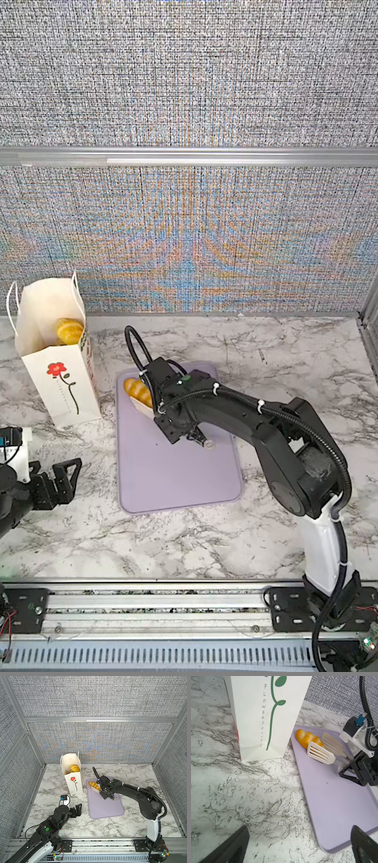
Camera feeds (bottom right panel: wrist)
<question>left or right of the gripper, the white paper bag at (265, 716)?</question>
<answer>The white paper bag at (265, 716)? left.</answer>
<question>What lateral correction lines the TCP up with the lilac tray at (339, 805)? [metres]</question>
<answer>For the lilac tray at (339, 805): 0.120 m right.</answer>
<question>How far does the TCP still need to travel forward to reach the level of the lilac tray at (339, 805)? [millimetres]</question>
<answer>Close to 169 mm.</answer>
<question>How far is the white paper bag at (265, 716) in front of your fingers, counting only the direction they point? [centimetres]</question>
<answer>14.6 cm from the fingertips.</answer>
